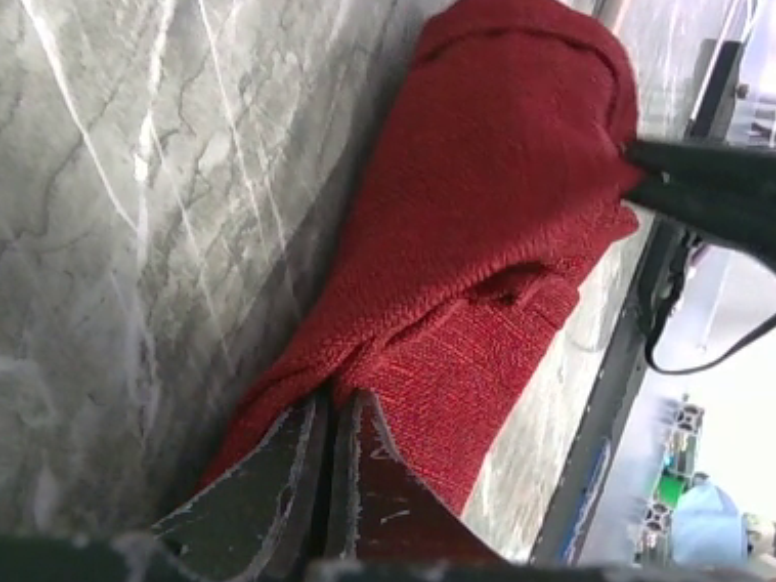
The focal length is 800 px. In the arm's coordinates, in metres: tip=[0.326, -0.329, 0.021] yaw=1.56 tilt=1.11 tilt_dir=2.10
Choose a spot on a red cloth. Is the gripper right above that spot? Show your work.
Red cloth: at (486, 212)
Going straight down, the gripper lands at: (292, 390)
Error right in the picture ≈ 0.015 m
Error up in the picture ≈ 0.037 m
Picture right, in the arm's axes = (cos(yaw), sin(yaw)) = (cos(1.56), sin(1.56)) = (0.011, 1.000)
Picture up, in the arm's axes = (-sin(yaw), cos(yaw)) = (-1.000, 0.011)
Move = error right * picture right + error up * picture up = 0.015 * (0.011, 1.000) + 0.037 * (-1.000, 0.011) = (-0.037, 0.015) m
Goal = tip + move = (0.326, -0.329) + (-0.037, 0.015) = (0.289, -0.314) m
Distance to move = sqrt((-0.037)^2 + 0.015^2) = 0.040 m
Lined up (within 0.02 m)? 0.040 >= 0.02, so no
